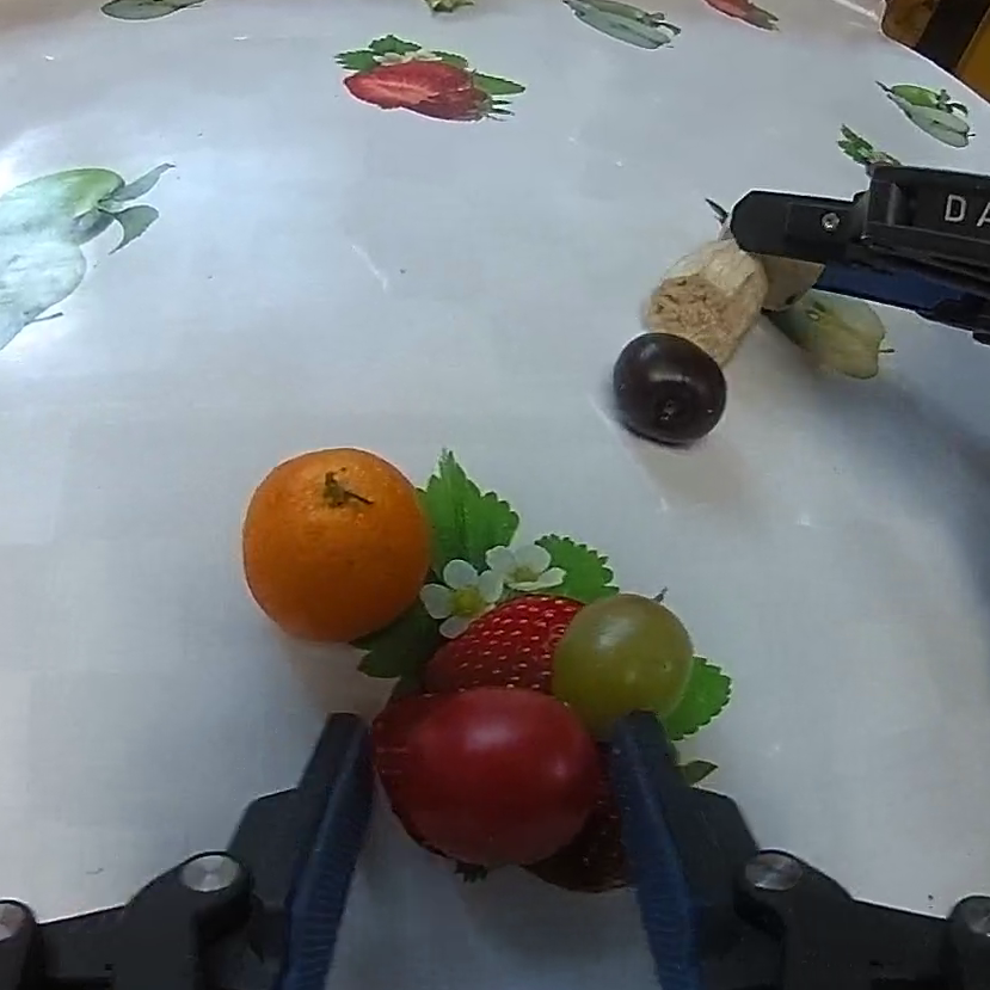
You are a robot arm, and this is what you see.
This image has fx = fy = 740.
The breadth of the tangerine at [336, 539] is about 3.3 centimeters.
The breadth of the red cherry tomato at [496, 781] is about 3.3 centimeters.
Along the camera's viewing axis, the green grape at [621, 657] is 12.5 centimeters out.
